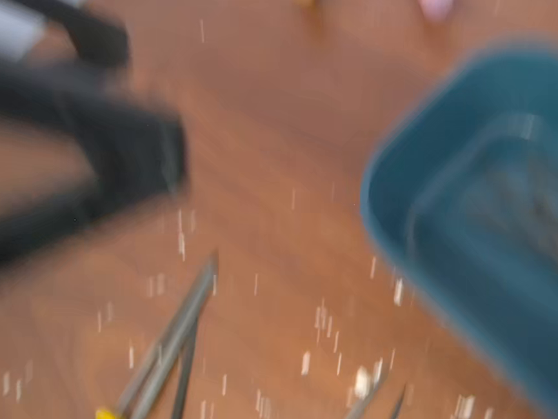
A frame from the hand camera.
Q: Does the spot at <121, 162> appear deeper in the image than the spot at <340, 280>?
1: No 2: Yes
A: 1
Q: At what distance from the camera does the spot at <203, 329> appear?
1: 1.233 meters 2: 0.170 meters 3: 0.329 meters 4: 0.637 meters
A: 3
Q: which of the spot at <423, 189> and the spot at <64, 397> does the camera see from farther away
1: the spot at <64, 397> 2: the spot at <423, 189>
A: 1
